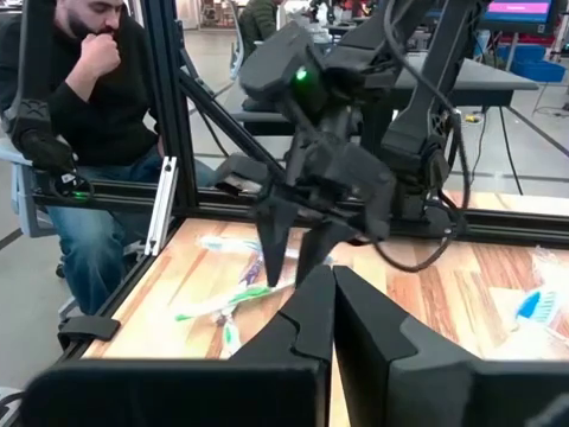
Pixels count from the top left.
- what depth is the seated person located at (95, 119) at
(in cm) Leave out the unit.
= 109.6
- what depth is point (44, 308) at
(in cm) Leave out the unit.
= 157.4
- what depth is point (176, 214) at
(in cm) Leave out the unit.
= 62.9
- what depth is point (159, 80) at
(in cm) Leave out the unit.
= 53.0
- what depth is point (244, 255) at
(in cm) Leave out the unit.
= 55.2
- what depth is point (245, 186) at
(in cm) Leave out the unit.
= 36.8
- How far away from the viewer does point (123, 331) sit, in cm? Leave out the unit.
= 42.8
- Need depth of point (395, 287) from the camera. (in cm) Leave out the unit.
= 49.1
